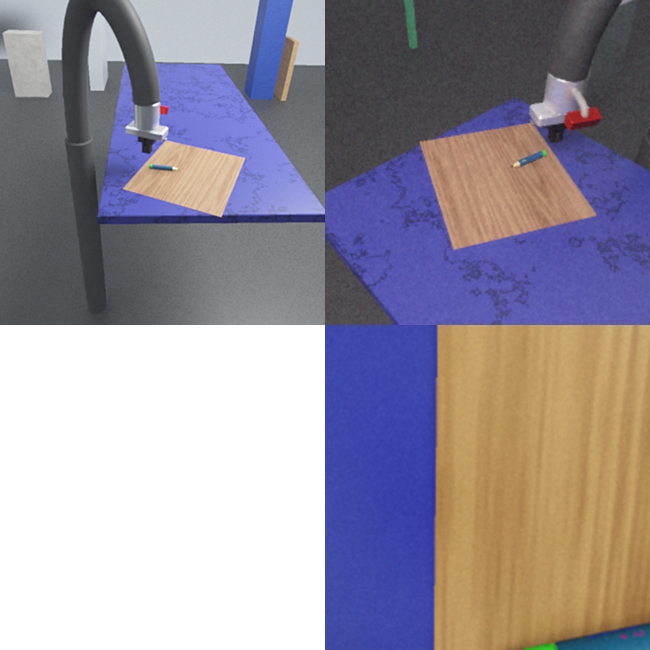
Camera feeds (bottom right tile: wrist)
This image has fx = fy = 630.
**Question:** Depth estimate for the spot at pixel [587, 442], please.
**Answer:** It's roughly 14.3 cm from the lens.

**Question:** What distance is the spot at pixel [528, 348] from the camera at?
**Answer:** Close to 13.6 cm.

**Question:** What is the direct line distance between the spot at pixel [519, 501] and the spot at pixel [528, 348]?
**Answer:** Straight line: 3.5 cm.

